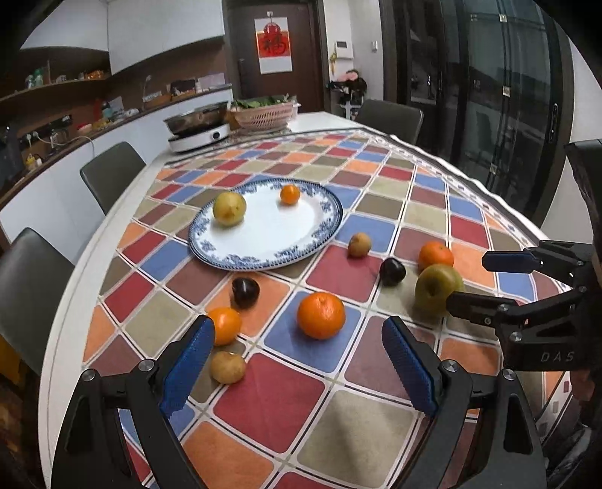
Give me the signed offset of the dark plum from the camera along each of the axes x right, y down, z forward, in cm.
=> -4.8, 3.3, 20.8
